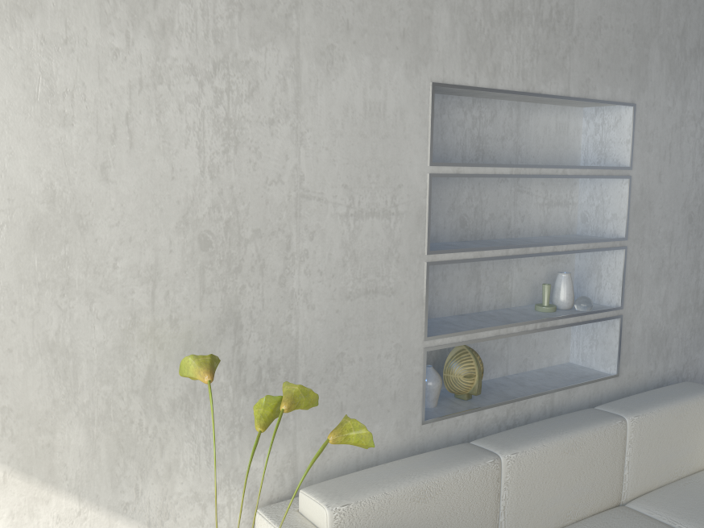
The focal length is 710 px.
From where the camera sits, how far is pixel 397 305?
6.56 feet

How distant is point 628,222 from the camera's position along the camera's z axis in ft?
8.33

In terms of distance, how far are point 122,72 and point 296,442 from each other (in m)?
1.00

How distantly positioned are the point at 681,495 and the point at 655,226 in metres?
0.94

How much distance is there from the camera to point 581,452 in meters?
2.16

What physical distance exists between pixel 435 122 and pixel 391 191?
45 centimetres

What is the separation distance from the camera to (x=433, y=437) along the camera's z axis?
7.02 ft

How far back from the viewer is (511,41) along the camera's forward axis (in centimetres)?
212

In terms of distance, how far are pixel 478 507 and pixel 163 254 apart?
1071 millimetres

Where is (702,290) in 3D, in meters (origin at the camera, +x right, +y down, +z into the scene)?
(1.42, 0.11, 2.87)

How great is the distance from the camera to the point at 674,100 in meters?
2.61

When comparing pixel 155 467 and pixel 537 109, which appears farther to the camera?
pixel 537 109

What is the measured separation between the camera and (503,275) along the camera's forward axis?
2.53m

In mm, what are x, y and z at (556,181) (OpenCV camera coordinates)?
(758, -304, 2622)

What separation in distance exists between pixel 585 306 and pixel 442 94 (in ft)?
2.98

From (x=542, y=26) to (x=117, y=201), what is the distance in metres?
1.40

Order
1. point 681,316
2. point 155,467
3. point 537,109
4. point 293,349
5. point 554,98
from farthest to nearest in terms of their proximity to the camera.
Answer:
point 681,316, point 537,109, point 554,98, point 293,349, point 155,467

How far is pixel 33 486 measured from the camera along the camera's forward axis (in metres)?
1.52

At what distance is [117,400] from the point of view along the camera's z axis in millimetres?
1590

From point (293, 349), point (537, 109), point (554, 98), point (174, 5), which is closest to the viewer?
point (174, 5)

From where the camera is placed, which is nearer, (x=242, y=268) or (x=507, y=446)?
(x=242, y=268)

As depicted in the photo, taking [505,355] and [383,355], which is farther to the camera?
[505,355]

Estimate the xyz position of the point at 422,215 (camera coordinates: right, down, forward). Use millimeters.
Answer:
(199, -136, 2009)
